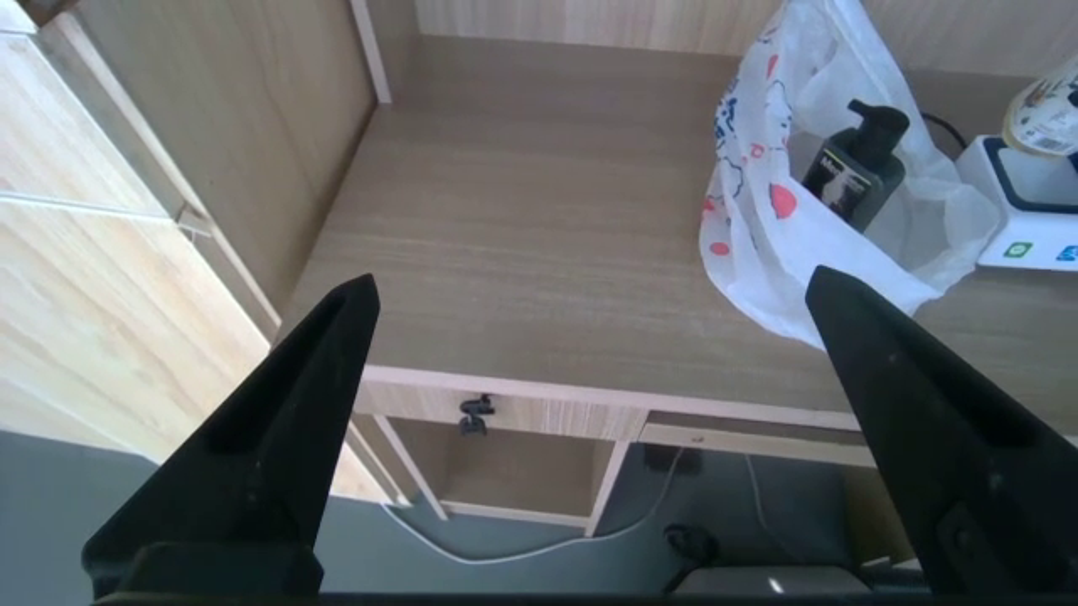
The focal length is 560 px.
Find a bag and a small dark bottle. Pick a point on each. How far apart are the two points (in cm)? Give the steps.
Bag: at (817, 64), depth: about 55.7 cm
Small dark bottle: at (854, 175), depth: about 43.9 cm
Offset in the image plane: about 14.5 cm
Depth offset = 55.7 - 43.9 = 11.8 cm
Distance = sqrt(offset in the image plane^2 + depth offset^2) = sqrt(14.5^2 + 11.8^2) = 18.7 cm
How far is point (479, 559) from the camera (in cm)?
100.9
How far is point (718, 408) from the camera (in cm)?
43.2
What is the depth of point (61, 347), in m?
0.602
